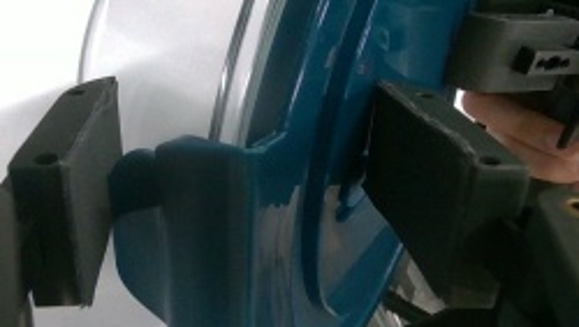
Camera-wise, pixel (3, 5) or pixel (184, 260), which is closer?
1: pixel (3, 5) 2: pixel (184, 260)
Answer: 2
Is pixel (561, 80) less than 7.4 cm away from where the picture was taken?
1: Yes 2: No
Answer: 2
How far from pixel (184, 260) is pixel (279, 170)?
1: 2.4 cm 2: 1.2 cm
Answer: 1
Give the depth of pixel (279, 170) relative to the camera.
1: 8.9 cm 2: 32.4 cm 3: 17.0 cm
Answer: 1
